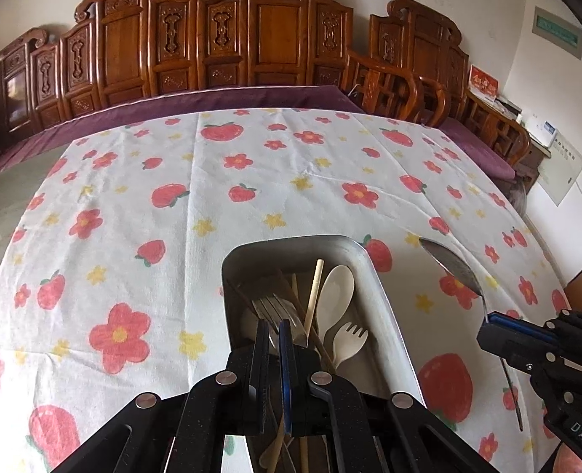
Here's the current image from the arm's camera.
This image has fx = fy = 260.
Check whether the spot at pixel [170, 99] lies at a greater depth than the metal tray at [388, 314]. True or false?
true

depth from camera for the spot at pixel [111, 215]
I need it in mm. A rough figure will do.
284 mm

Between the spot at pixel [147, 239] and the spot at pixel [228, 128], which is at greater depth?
the spot at pixel [228, 128]

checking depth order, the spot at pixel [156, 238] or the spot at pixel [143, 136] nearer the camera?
the spot at pixel [156, 238]

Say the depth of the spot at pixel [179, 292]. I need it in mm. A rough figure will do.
227 mm

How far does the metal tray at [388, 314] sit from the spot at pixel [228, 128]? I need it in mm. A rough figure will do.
428 mm

